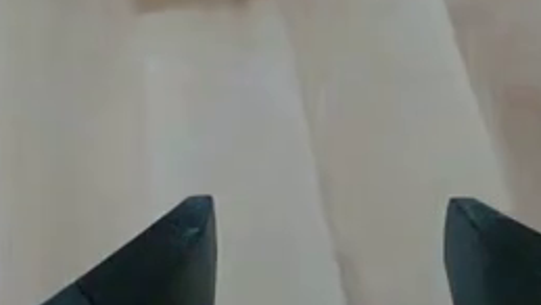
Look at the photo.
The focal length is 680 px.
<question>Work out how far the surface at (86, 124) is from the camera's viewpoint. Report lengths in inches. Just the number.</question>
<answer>7.1</answer>
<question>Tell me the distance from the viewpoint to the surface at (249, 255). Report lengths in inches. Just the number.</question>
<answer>6.5</answer>
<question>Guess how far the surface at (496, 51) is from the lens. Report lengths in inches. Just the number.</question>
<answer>7.3</answer>
